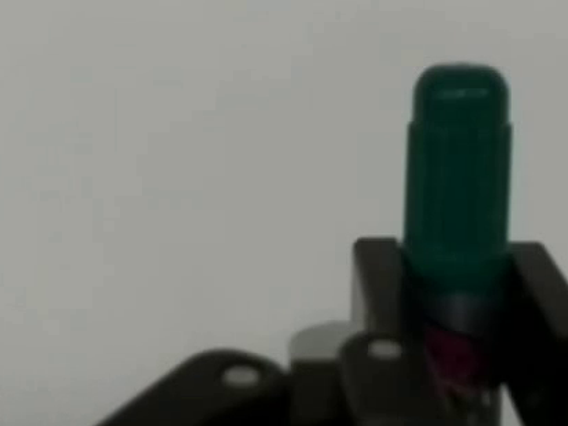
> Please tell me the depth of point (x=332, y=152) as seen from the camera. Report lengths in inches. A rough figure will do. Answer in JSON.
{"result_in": 12}
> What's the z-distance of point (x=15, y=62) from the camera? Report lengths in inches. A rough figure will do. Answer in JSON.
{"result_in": 12}
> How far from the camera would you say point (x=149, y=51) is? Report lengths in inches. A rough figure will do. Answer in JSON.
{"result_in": 12}
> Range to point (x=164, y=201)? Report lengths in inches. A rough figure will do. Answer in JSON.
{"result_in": 12}
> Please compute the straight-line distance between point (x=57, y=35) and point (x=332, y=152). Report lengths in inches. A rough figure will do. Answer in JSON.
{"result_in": 4}
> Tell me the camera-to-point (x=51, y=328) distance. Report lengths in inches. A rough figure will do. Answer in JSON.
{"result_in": 13}
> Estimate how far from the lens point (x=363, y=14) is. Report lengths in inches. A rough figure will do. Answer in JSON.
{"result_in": 12}
